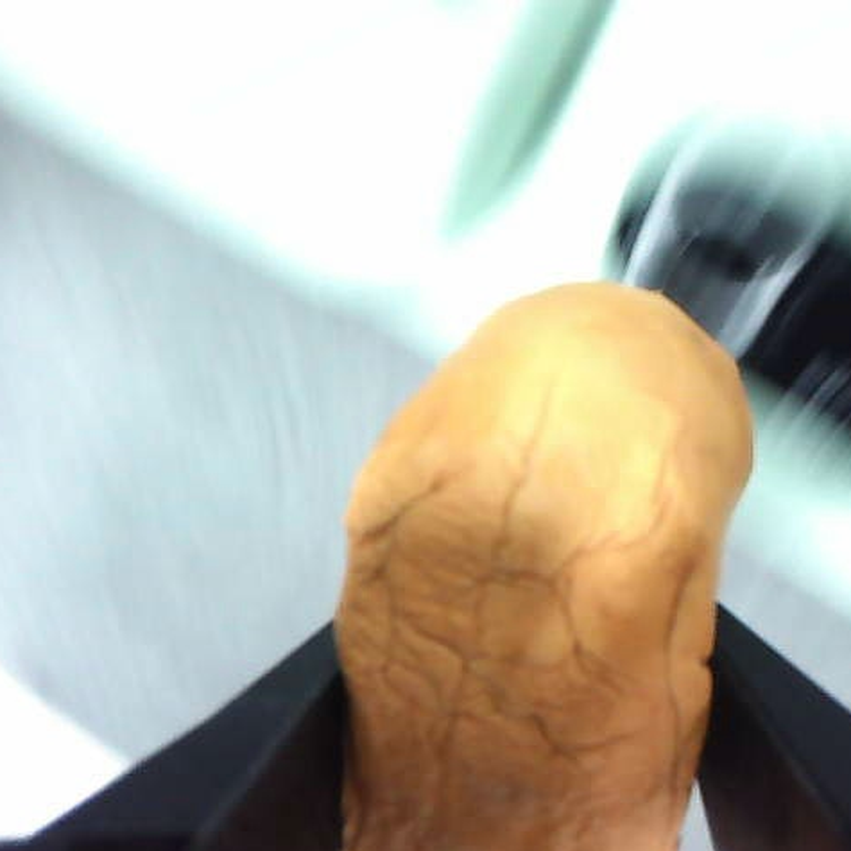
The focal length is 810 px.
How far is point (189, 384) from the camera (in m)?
0.277
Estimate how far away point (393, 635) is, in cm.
9.5
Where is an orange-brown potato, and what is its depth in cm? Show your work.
Location: (543, 502)
Edges: (349, 558), (714, 595)
Span in the image = sqrt((714 - 349)^2 + (595 - 558)^2) = 367 px
Real span: about 4.3 cm
Distance from the camera = focal length * real span / span in the image = 810 * 4.3 / 367 = 9.5 cm
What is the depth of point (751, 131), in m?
0.168
